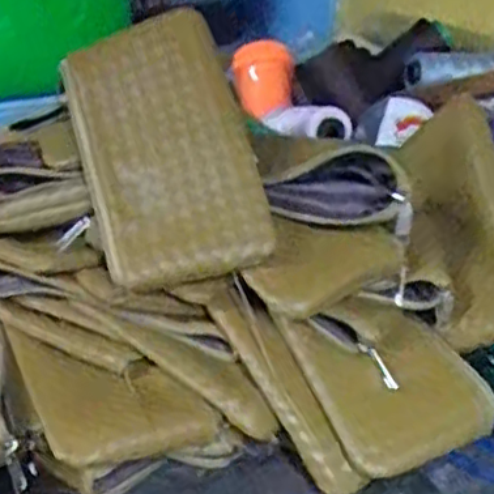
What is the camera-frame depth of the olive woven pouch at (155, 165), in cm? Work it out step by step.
Edges: (130, 28), (200, 280)
True span across the view ≈ 18.3 cm
Span in pixels = √((200 − 130)² + (280 − 28)²) = 262 px
Focal length ≈ 790 px
Distance from the camera = focal length × true span / span in pixels = 790 × 18.3 / 262 = 55.2 cm
